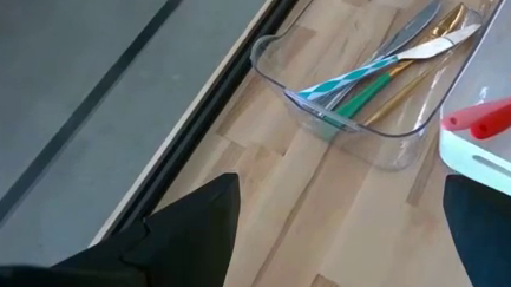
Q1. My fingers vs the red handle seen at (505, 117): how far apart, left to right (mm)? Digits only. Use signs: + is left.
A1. -149

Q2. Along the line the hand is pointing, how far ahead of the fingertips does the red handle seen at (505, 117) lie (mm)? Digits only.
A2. 195

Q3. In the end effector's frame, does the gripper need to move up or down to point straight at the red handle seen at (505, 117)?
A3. down

